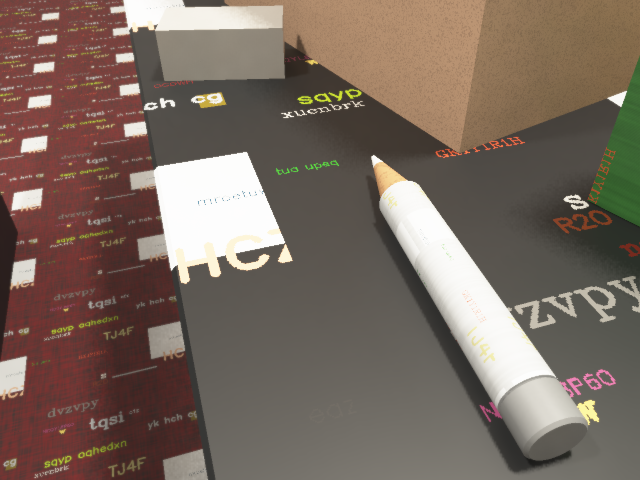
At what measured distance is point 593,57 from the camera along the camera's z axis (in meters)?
0.284

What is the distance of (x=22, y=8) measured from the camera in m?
2.515

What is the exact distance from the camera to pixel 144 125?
1696 mm

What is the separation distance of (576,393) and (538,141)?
0.147 metres

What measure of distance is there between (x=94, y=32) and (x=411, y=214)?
2422mm

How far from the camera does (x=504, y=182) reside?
249 mm

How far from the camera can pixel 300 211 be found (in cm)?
23.4

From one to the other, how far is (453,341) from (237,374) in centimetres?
6.8

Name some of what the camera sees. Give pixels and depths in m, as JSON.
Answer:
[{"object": "block", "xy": [221, 43], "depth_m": 0.318}]

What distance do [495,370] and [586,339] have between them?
4.6cm

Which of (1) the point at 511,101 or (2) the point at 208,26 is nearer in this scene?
(1) the point at 511,101

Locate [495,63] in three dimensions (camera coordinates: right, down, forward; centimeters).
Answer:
(7.6, -7.6, 24.7)

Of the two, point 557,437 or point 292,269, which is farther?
point 292,269

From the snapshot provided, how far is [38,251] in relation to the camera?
49.55 inches

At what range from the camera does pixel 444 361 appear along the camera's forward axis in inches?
6.89

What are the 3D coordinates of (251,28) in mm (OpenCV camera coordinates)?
(-37, -115, 314)

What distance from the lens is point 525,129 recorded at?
285mm

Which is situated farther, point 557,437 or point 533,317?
point 533,317
